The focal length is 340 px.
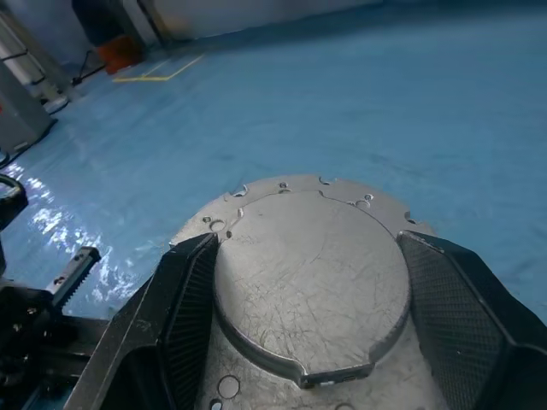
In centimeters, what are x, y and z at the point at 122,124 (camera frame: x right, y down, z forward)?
(-24.6, -13.7, 57.0)

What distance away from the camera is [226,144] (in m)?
0.37

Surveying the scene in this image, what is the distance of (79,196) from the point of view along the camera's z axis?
420 mm

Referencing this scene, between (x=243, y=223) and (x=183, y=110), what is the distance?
1.441 feet

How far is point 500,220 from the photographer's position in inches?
6.97

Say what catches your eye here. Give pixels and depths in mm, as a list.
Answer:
- lid (312, 282): 90 mm

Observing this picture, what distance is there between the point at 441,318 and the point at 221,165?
0.29m

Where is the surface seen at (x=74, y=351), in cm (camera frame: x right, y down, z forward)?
(-10.1, 7.7, 17.5)

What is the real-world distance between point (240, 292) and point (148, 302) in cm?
2.7

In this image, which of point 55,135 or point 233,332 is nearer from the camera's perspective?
point 233,332

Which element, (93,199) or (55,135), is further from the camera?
(55,135)

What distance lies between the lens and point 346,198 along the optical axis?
0.387ft

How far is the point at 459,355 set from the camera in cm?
6.8

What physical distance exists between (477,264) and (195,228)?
0.265 ft

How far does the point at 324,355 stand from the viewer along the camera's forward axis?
0.07m

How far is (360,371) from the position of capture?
7.4 cm

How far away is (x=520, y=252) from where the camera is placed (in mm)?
161

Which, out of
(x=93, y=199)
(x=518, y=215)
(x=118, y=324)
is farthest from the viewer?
(x=93, y=199)
